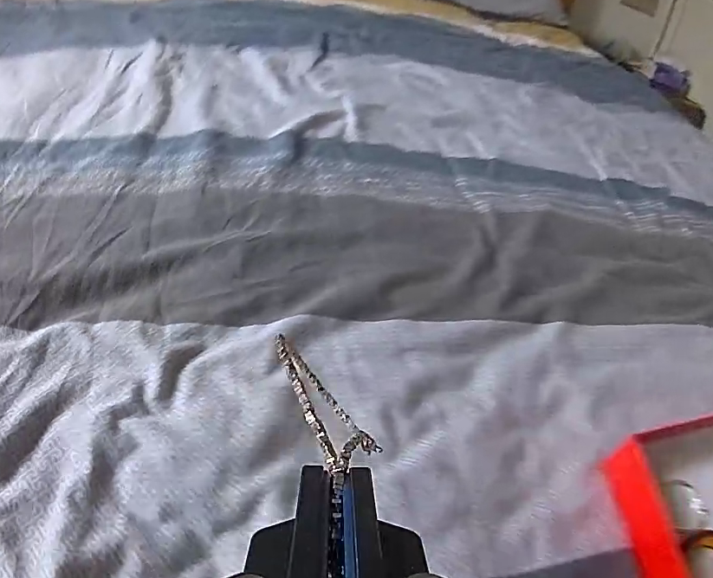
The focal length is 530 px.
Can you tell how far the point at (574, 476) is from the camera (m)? 0.297 m or so.
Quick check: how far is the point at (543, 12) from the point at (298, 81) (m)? It's about 1.045 m.
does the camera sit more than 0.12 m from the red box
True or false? true
